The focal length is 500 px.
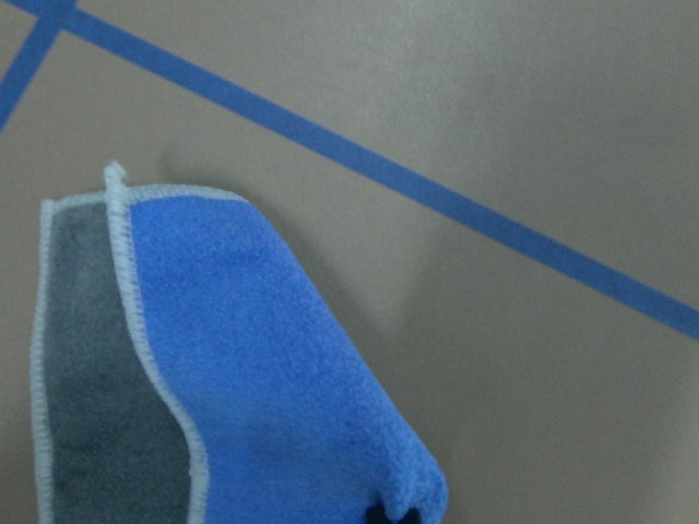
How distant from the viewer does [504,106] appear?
0.200 meters

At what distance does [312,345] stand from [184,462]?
60 mm

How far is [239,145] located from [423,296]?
0.091 metres

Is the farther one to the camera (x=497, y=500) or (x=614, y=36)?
(x=614, y=36)

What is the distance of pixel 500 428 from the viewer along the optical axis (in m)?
0.187

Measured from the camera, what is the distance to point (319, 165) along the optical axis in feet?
0.638

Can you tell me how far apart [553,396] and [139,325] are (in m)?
0.153

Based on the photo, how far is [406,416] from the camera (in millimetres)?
186

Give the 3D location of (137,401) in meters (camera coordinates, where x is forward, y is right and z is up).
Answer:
(0.178, -0.075, -0.050)

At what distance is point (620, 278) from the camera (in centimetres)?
19.5

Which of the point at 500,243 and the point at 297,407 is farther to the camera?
the point at 500,243

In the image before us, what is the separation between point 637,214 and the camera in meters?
0.198

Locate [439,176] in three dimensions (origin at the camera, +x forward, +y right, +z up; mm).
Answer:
(196, 34, 33)

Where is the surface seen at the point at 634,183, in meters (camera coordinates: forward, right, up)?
(0.199, 0.112, 0.030)

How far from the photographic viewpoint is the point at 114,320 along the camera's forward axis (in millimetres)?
181

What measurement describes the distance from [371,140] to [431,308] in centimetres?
6.9

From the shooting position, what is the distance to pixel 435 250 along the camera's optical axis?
0.634ft

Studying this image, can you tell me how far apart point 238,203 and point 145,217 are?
0.107 feet

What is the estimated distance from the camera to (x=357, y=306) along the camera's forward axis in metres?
0.190

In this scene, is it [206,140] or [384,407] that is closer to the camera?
[384,407]

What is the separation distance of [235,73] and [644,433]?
208mm
